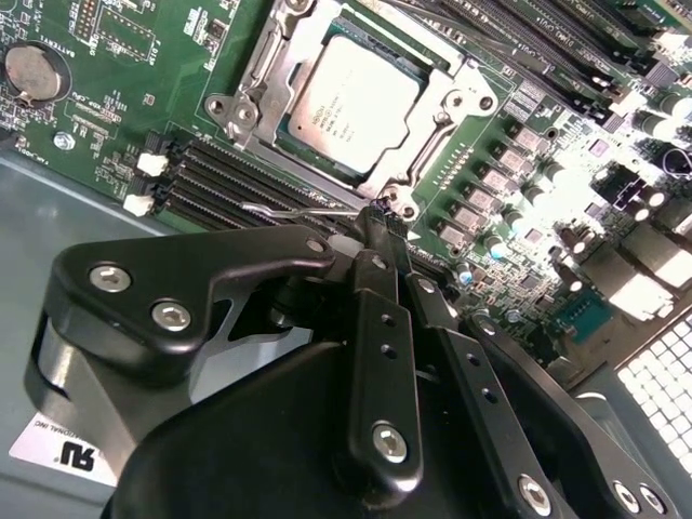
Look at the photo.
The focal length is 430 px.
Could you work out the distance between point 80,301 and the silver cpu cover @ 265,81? About 4.8 in, straight-line.
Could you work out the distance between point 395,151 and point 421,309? About 3.4 in, straight-line.
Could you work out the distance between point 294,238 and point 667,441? About 6.6 in, straight-line.
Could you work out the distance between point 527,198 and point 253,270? About 5.6 in, straight-line.
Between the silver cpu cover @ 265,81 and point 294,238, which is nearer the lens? Pretty sure it's point 294,238.
